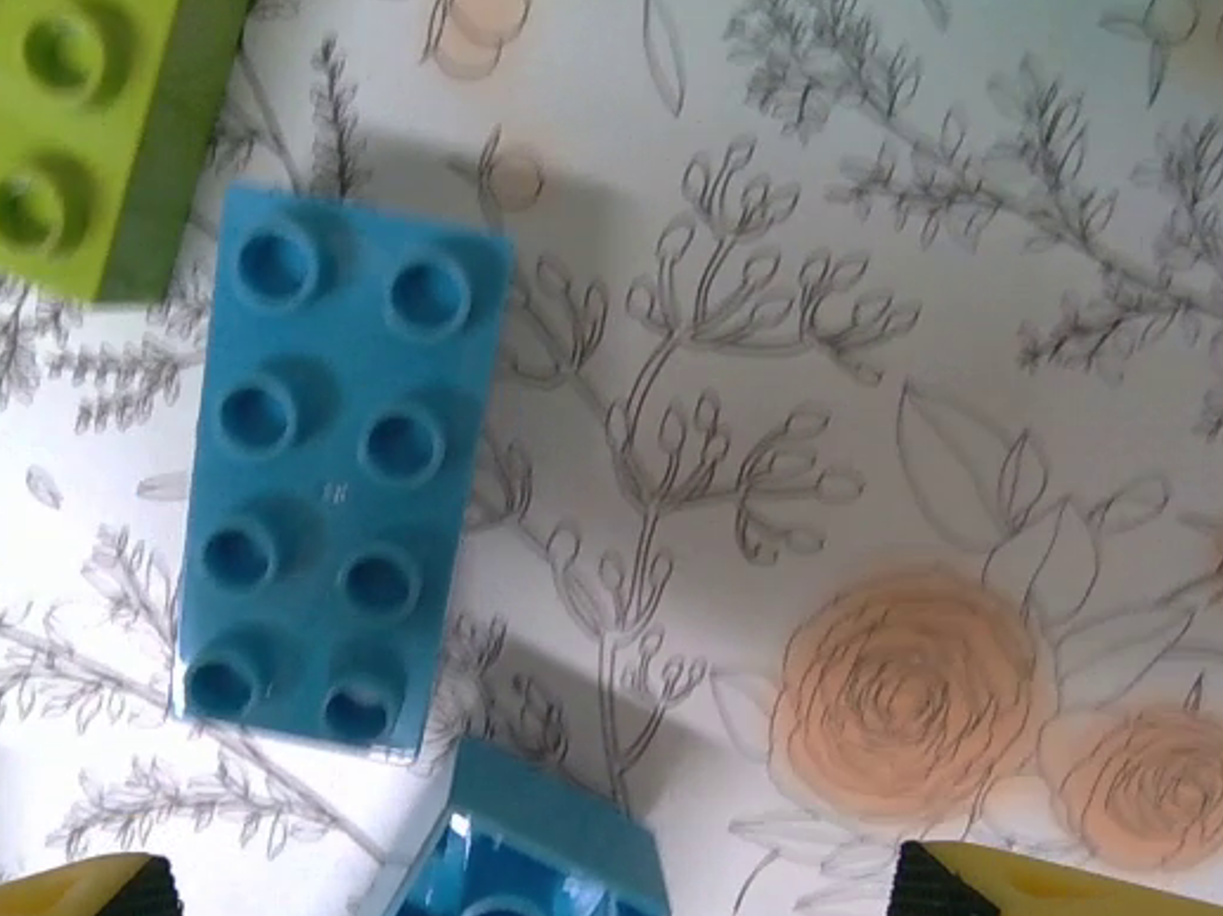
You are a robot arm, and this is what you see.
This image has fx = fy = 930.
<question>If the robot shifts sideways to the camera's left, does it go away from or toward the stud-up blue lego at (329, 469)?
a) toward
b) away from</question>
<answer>a</answer>
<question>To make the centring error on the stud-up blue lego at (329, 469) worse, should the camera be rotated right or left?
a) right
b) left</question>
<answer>a</answer>
